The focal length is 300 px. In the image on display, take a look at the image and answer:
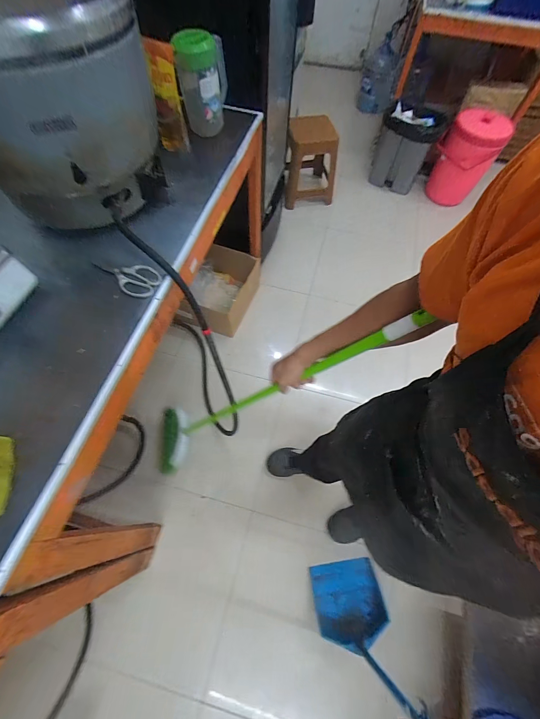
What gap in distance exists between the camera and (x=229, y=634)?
1.132m

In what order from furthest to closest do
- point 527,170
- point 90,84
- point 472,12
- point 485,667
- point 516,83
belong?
point 516,83
point 472,12
point 485,667
point 90,84
point 527,170

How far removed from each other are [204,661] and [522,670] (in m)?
1.055

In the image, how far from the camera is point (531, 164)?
0.222 m

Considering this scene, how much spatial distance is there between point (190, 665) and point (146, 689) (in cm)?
14.8

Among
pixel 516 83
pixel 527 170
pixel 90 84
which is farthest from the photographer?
pixel 516 83

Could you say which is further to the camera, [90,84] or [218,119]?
[218,119]

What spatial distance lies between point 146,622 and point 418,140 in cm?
288.4

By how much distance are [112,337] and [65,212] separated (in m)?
0.347

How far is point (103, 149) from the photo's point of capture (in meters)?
0.710

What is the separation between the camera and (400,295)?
0.502 metres

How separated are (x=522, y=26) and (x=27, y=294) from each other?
2588 mm

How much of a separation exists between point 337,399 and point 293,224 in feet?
4.205

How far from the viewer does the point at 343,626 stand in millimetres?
1101

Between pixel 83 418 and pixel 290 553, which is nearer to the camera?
pixel 83 418

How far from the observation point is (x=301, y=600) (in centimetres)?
115.1

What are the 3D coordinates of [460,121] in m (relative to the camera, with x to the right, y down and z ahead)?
(1.093, -1.371, 1.740)

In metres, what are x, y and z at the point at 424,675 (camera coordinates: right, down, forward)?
(0.514, 1.053, 1.007)

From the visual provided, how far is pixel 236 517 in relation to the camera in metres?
1.279

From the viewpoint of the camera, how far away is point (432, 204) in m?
2.141

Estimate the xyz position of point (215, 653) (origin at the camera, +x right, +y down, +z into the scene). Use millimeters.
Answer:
(-198, 1070, 1101)

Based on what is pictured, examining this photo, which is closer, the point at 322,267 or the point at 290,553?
the point at 290,553

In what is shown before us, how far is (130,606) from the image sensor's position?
107.4 cm
